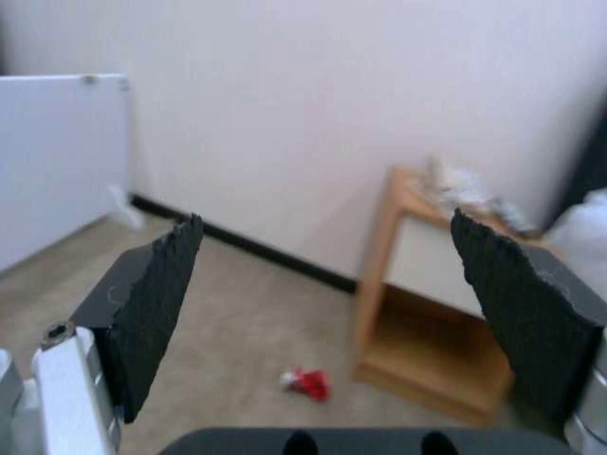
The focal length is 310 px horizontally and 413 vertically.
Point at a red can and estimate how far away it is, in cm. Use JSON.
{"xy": [308, 383], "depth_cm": 84.9}
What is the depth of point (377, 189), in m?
1.09
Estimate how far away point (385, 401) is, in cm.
91.9
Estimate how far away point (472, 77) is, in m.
0.93
